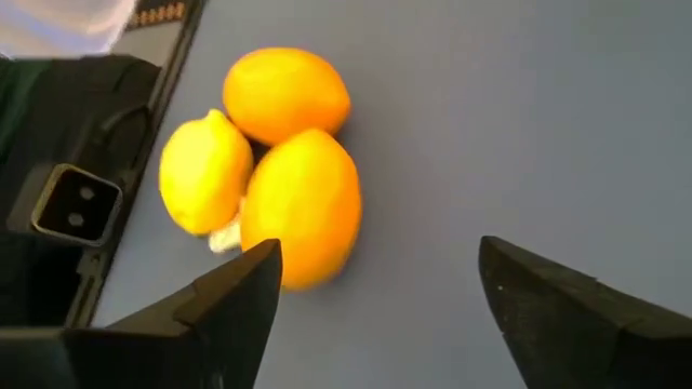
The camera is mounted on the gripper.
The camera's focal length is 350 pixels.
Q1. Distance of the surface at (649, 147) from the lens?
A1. It's about 158 mm away.

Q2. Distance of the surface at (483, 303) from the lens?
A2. It's about 157 mm away.

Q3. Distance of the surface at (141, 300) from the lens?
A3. It's about 220 mm away.

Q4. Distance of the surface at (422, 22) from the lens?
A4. It's about 228 mm away.

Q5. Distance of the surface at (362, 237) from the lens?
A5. It's about 187 mm away.

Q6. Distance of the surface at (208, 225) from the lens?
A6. It's about 188 mm away.

